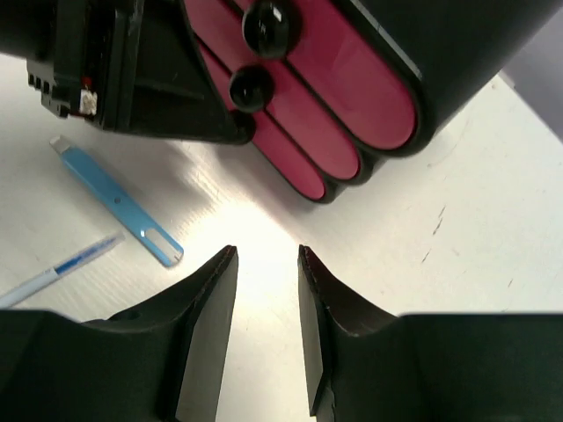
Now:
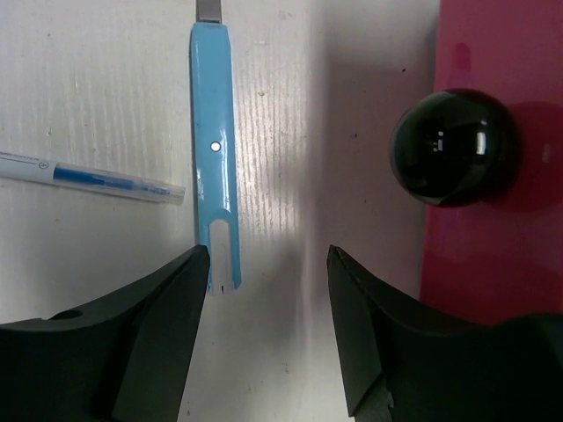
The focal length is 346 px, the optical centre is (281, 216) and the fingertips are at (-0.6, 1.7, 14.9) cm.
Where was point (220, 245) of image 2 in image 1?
[158, 239]
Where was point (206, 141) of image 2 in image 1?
[111, 201]
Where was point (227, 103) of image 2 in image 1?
[106, 178]
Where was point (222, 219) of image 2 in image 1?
[149, 228]
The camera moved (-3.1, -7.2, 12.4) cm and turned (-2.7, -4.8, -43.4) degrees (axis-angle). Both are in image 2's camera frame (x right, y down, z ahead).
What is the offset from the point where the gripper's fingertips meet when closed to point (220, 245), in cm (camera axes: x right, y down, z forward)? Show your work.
Same point in image 1: (158, 239)
Lens distortion: small
Without the rotation = (158, 239) rotated by (2.7, 4.8, 43.4) degrees = (210, 145)
Disparity in y = 145 - 245 = -100 px
Pixels from centre = 145 - 216 = -71 px
Depth = (focal length × move down - pixels from centre × move ahead) / disparity = (346 × (-7.2) - (-71) × 12.4) / (-100) = (-2491.2 - (-880.4)) / (-100) = -1610.8 / (-100) = 16.1 cm
Right of the camera = (x - centre x) × depth / focal length = (220 - 281) × 16.1 / 346 = -2.8 cm
Down from the camera = (y - centre y) × depth / focal length = (245 - 216) × 16.1 / 346 = 1.3 cm
Offset = (right, down, depth) - fingertips = (-2.8, 1.3, 16.1) - (-0.6, 1.7, 14.9) = (-2.2, -0.4, 1.2) cm
Would the fingertips close on that exact spot? maybe
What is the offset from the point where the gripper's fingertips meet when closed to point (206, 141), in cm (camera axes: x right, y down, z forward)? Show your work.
Same point in image 1: (111, 201)
Lens distortion: small
Without the rotation = (111, 201) rotated by (2.7, 4.8, 43.4) degrees = (202, 87)
Disparity in y = 87 - 141 = -54 px
Pixels from centre = 87 - 216 = -129 px
Depth = (focal length × move down - pixels from centre × move ahead) / disparity = (346 × (-7.2) - (-129) × 12.4) / (-54) = (-2491.2 - (-1599.6)) / (-54) = -891.6 / (-54) = 16.5 cm
Right of the camera = (x - centre x) × depth / focal length = (206 - 281) × 16.5 / 346 = -3.6 cm
Down from the camera = (y - centre y) × depth / focal length = (141 - 216) × 16.5 / 346 = -3.6 cm
Offset = (right, down, depth) - fingertips = (-3.6, -3.6, 16.5) - (-0.6, 1.7, 14.9) = (-3.0, -5.3, 1.6) cm
Would the fingertips close on that exact spot? no
